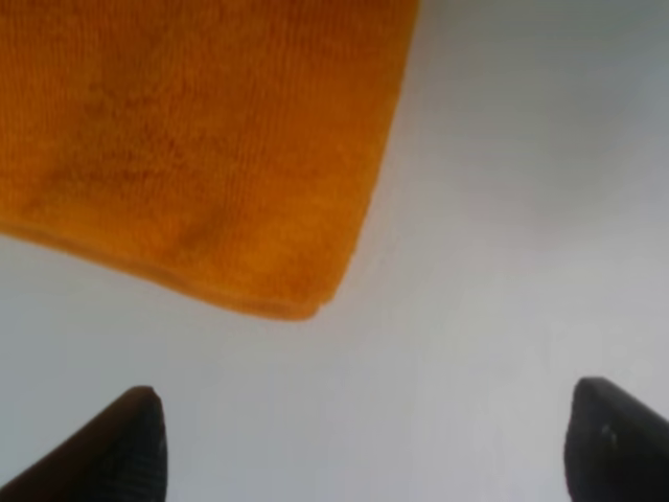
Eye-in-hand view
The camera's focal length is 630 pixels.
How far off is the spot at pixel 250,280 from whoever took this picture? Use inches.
6.9 inches
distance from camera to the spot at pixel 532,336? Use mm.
169 millimeters
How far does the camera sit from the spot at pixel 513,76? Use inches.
5.5 inches
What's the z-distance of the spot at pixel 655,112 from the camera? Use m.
0.137 meters
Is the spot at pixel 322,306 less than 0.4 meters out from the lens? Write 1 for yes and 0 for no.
1
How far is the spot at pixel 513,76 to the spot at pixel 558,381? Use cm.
8.3 centimeters
